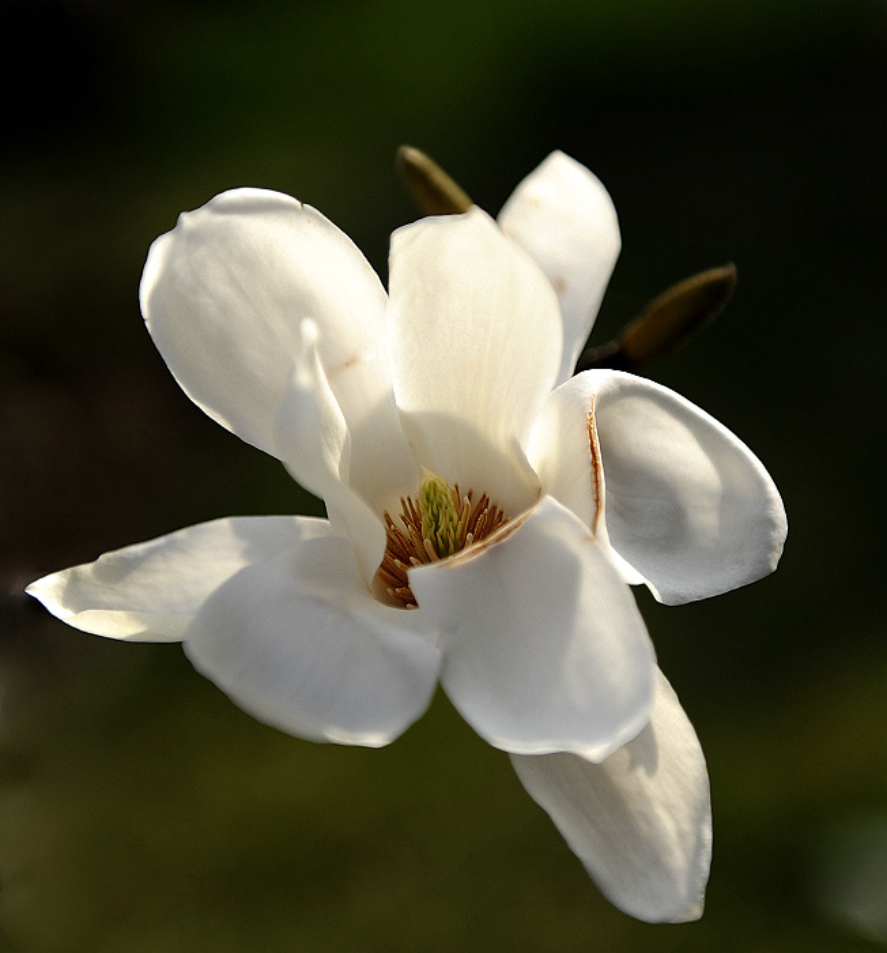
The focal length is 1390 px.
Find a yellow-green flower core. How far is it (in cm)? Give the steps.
Location: (431, 532)
Opposite edges: (378, 582), (484, 493)
Apparent size = √((484 − 378)² + (582 − 493)²) = 138 px
Physical size ≈ 2.3 cm
Depth = focal length × physical size / apparent size = 1390 × 2.3 / 138 = 23.2 cm
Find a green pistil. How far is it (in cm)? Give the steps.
Location: (440, 515)
Opposite edges: (429, 471), (448, 554)
Apparent size = √((448 − 429)² + (554 − 471)²) = 85 px
Physical size ≈ 1.4 cm
Depth = focal length × physical size / apparent size = 1390 × 1.4 / 85 = 22.9 cm
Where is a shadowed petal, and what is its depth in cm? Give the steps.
Location: (166, 576)
Opposite edges: (55, 614), (324, 522)
Apparent size = √((324 − 55)² + (614 − 522)²) = 284 px
Physical size ≈ 4.4 cm
Depth = focal length × physical size / apparent size = 1390 × 4.4 / 284 = 21.5 cm
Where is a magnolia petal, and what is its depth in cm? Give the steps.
Location: (470, 347)
Opposite edges: (456, 217), (491, 494)
Apparent size = √((491 − 456)² + (494 − 217)²) = 279 px
Physical size ≈ 4.4 cm
Depth = focal length × physical size / apparent size = 1390 × 4.4 / 279 = 21.9 cm
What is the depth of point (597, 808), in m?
0.214
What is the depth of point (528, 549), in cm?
19.6
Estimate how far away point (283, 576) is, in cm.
20.4
